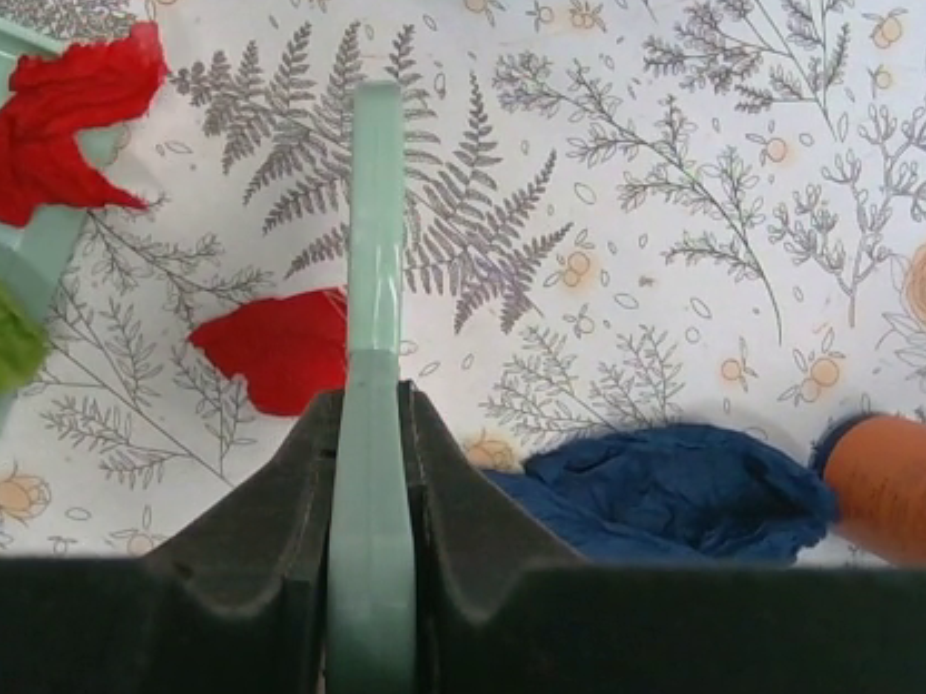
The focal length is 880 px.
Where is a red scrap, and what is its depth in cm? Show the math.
Pixel: (101, 85)
Opposite edges: (61, 57), (84, 207)
Span in pixels = √((84 - 61)² + (207 - 57)²) = 152 px
Real span ≈ 4.9 cm
Depth = focal length · real span / span in pixels = 880 · 4.9 / 152 = 28.4 cm
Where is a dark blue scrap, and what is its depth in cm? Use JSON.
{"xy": [680, 492], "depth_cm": 34.2}
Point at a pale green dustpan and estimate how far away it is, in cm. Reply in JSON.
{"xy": [372, 552], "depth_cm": 9.1}
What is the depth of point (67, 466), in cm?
31.4
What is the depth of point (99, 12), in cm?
30.3
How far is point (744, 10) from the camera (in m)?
0.340
